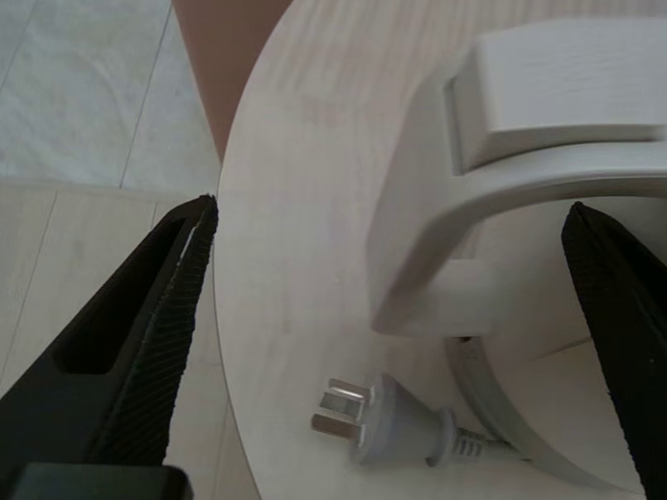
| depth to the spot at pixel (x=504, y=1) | 325 mm |
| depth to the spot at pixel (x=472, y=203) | 83 mm |
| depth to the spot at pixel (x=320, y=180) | 275 mm |
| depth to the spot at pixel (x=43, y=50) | 1250 mm |
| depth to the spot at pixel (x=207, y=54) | 694 mm |
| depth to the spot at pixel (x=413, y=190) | 103 mm |
